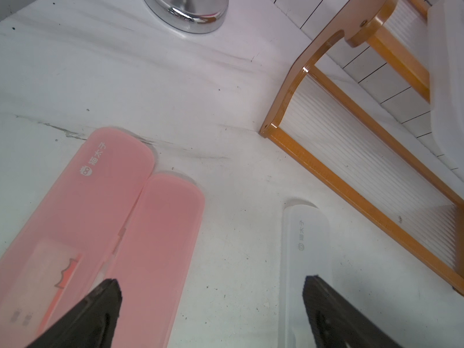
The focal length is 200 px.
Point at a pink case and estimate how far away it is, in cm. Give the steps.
Position in the image: (41, 278)
Edge pixels: (22, 229), (93, 280)
Apparent span = sqrt((93 - 22)^2 + (280 - 229)^2) = 87 px
True span ≈ 7.6 cm
Distance = focal length * true span / apparent span = 200 * 7.6 / 87 = 17.5 cm
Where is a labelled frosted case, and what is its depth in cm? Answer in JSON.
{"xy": [305, 227], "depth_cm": 29.1}
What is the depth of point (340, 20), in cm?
25.5
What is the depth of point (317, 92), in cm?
35.6
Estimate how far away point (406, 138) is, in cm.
44.6
